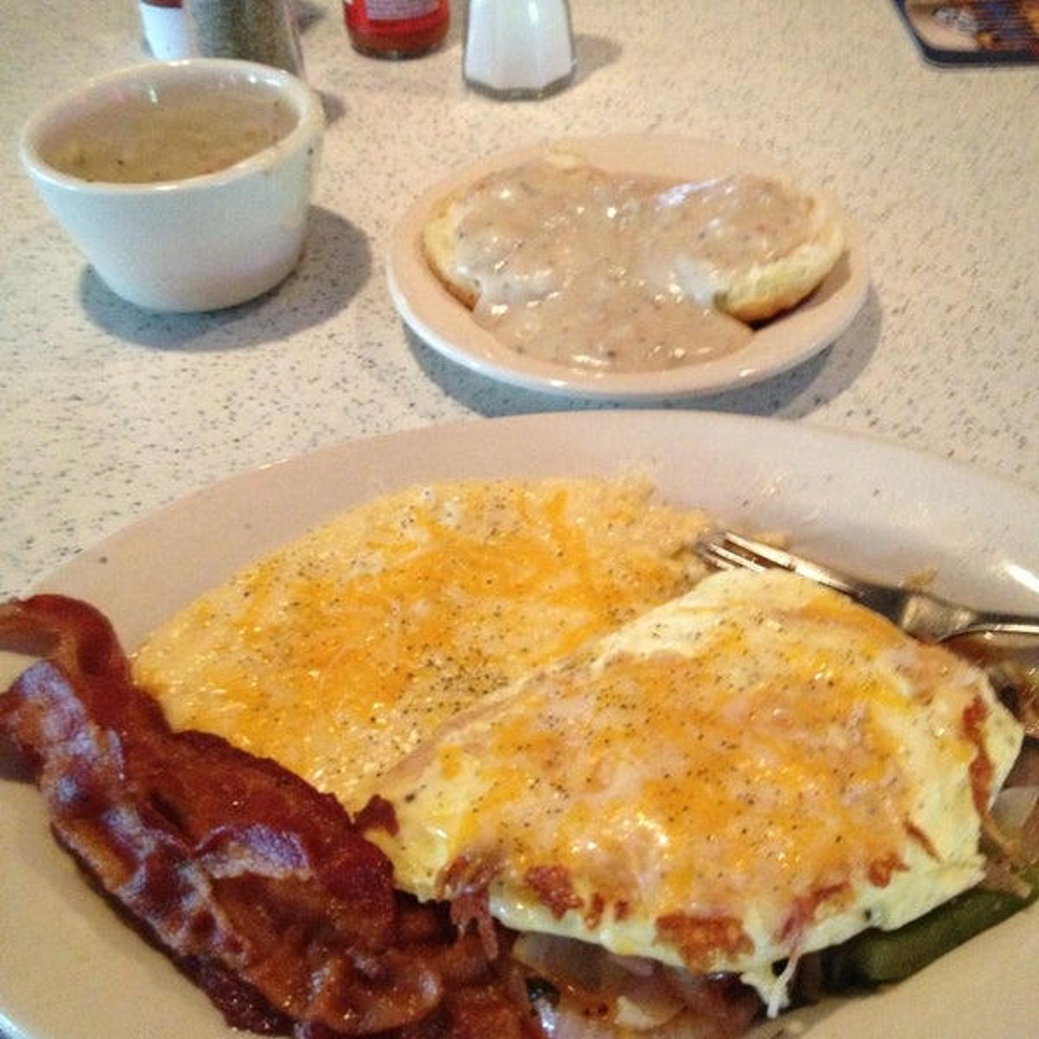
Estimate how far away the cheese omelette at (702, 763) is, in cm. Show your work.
Edge pixels: (464, 714), (984, 877)
True size ≈ 12.5 cm
Apparent size = √((984 − 464)² + (877 − 714)²) = 545 px
Focal length ≈ 1540 px
Depth = focal length × true size / apparent size = 1540 × 12.5 / 545 = 35.3 cm
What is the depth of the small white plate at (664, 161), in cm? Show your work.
Edge pixels: (385, 273), (871, 273)
True size ≈ 15.7 cm
Apparent size = 871 − 385 = 486 px
Depth = focal length × true size / apparent size = 1540 × 15.7 / 486 = 49.7 cm
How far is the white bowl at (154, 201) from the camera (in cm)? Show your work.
Edge pixels: (20, 154), (321, 154)
True size ≈ 10.3 cm
Apparent size = 321 − 20 = 301 px
Depth = focal length × true size / apparent size = 1540 × 10.3 / 301 = 52.7 cm
